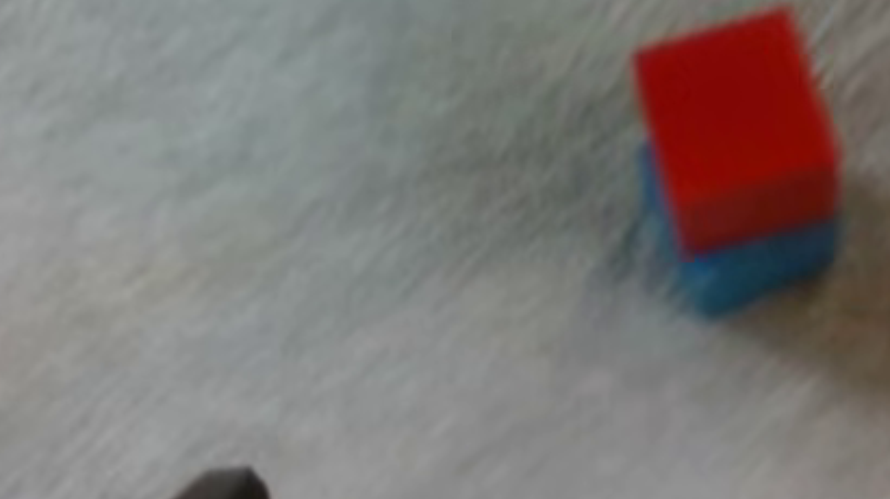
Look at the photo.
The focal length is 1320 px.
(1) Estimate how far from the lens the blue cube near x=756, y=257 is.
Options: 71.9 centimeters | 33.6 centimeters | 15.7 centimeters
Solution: 33.6 centimeters
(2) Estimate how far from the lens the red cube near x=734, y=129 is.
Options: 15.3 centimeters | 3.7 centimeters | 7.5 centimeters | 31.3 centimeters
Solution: 31.3 centimeters
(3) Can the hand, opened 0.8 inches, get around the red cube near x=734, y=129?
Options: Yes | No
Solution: No
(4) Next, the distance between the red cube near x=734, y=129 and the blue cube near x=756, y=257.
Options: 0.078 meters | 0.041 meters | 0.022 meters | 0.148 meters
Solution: 0.041 meters
